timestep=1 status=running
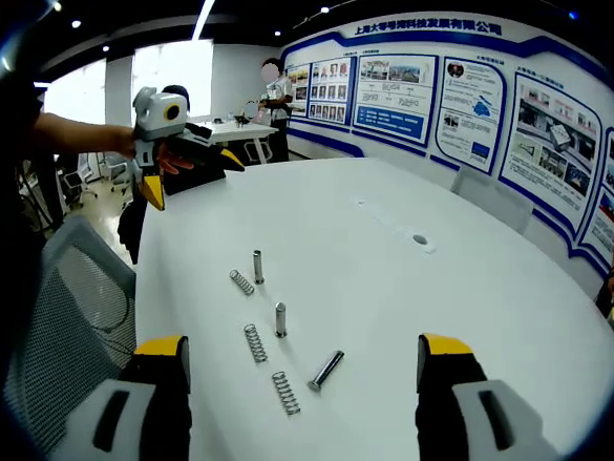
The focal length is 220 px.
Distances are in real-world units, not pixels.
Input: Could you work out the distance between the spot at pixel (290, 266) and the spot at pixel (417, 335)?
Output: Straight line: 24.0 cm.
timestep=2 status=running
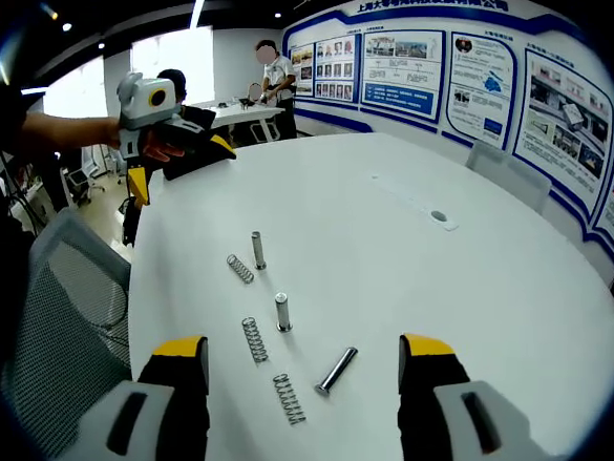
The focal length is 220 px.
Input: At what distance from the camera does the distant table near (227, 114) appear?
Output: 196.1 cm or so.
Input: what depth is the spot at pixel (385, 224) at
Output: About 40.1 cm from the camera.
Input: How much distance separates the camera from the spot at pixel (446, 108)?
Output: It's about 161.8 cm away.
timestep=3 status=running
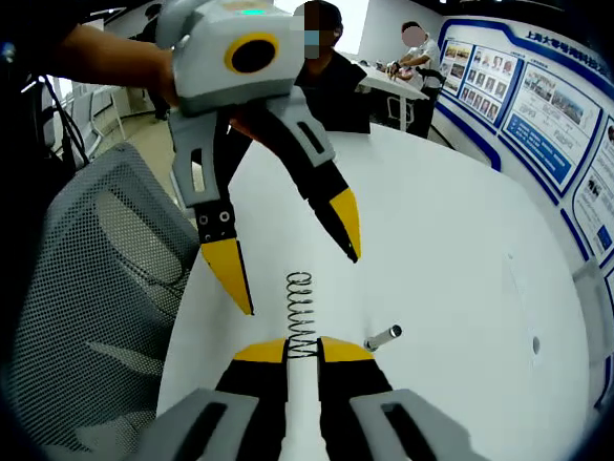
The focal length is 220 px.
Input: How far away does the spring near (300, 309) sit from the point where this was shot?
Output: Maybe 23.2 cm.
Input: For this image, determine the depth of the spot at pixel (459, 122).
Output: It's roughly 255.6 cm from the lens.
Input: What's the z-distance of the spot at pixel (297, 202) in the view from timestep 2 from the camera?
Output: Close to 45.8 cm.
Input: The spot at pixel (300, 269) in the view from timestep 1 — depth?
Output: It's roughly 37.9 cm from the lens.
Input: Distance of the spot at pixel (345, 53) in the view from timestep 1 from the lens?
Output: Maybe 243.2 cm.
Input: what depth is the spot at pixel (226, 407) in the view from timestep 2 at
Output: It's roughly 15.1 cm from the lens.
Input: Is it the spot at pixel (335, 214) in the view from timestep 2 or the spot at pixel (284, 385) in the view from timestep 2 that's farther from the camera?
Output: That would be the spot at pixel (335, 214) in the view from timestep 2.
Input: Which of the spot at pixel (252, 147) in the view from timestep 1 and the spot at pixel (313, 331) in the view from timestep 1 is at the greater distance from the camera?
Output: The spot at pixel (252, 147) in the view from timestep 1.
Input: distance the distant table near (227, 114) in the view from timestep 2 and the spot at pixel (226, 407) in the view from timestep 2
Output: 238.6 cm
